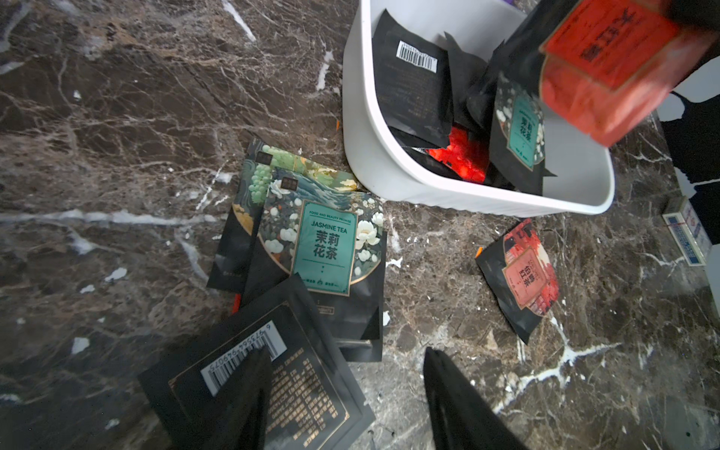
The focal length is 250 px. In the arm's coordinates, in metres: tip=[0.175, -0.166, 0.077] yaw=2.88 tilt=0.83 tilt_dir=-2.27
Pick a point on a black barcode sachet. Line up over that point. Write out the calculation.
Black barcode sachet: pixel (307, 393)
Spot straight below the gripper: (318, 340)
Error right in the picture: about -0.004 m
Error up in the picture: about -0.023 m
Picture right, in the arm's axes = (cos(yaw), sin(yaw)) = (cos(2.88), sin(2.88)) = (-0.966, 0.259)
Picture up, in the arm's axes = (-sin(yaw), cos(yaw)) = (-0.259, -0.966)
Move = error right * picture right + error up * picture up = -0.004 * (-0.966, 0.259) + (-0.023) * (-0.259, -0.966) = (0.010, 0.021) m
Target = tip + move = (0.175, -0.166) + (0.010, 0.021) = (0.185, -0.145) m
Length of the move = sqrt(0.010^2 + 0.021^2) = 0.023 m
Lined up before moving (within 0.02 m)? 0.023 >= 0.02, so no
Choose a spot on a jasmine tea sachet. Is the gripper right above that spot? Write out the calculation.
Jasmine tea sachet: pixel (325, 249)
Spot straight below the gripper: (318, 340)
Error right in the picture: about 0.004 m
Error up in the picture: about 0.048 m
Picture right, in the arm's axes = (cos(yaw), sin(yaw)) = (cos(2.88), sin(2.88)) = (-0.966, 0.259)
Picture up, in the arm's axes = (-sin(yaw), cos(yaw)) = (-0.259, -0.966)
Move = error right * picture right + error up * picture up = 0.004 * (-0.966, 0.259) + 0.048 * (-0.259, -0.966) = (-0.016, -0.045) m
Target = tip + move = (0.175, -0.166) + (-0.016, -0.045) = (0.159, -0.211) m
Length of the move = sqrt((-0.016)^2 + (-0.045)^2) = 0.048 m
Lined up (within 0.02 m)? 0.048 >= 0.02, so no
